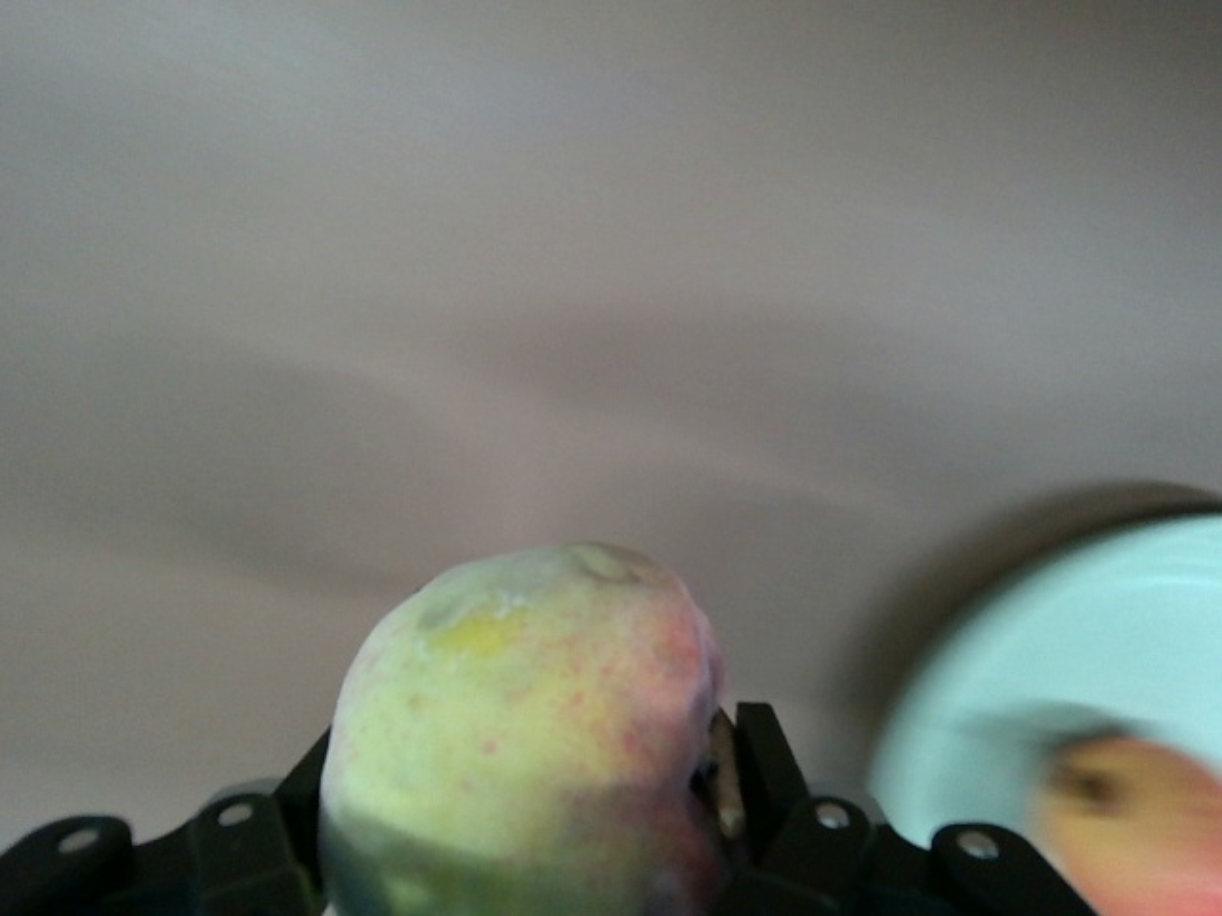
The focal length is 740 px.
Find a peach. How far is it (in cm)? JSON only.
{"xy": [524, 710], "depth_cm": 10.6}
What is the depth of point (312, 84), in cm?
22.1
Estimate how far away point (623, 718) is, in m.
0.109
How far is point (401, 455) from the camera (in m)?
0.259
